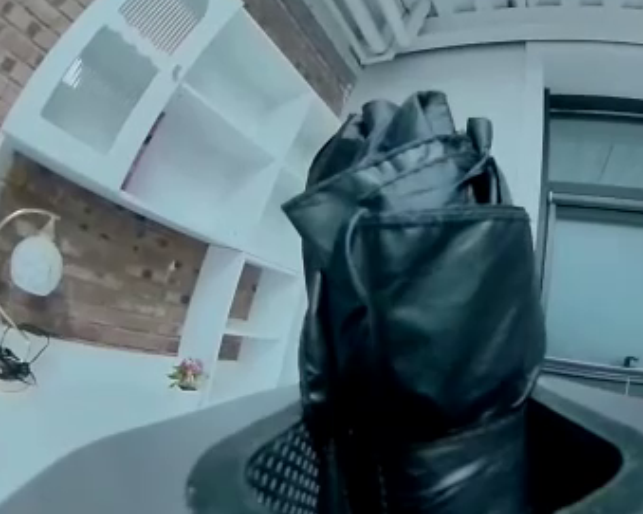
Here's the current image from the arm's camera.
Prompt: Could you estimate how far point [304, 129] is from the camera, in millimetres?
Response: 1331 millimetres

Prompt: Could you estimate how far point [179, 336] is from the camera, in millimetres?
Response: 1189 millimetres

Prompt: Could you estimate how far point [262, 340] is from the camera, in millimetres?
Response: 1220 millimetres

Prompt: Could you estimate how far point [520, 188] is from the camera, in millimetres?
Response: 903 millimetres

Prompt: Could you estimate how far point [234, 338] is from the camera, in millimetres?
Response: 1304 millimetres

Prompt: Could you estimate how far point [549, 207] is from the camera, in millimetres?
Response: 1026 millimetres

